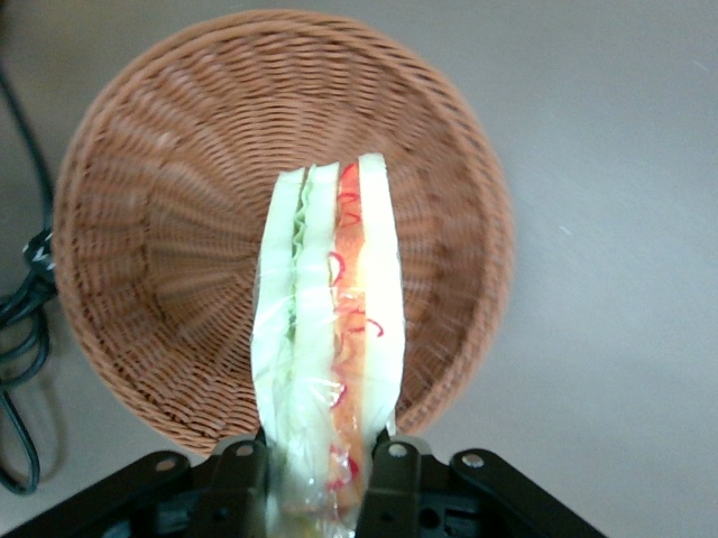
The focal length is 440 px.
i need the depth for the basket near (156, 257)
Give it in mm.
The depth is 321 mm.

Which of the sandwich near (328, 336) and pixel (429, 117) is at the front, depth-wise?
That would be the sandwich near (328, 336).

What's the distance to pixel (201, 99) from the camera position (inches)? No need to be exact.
Its depth is about 11 in.

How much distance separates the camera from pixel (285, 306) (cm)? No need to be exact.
It's roughly 14 cm from the lens.

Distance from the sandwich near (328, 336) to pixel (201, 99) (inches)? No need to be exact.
Somewhere around 9 in.

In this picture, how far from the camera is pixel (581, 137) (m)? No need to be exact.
Its depth is about 0.31 m.

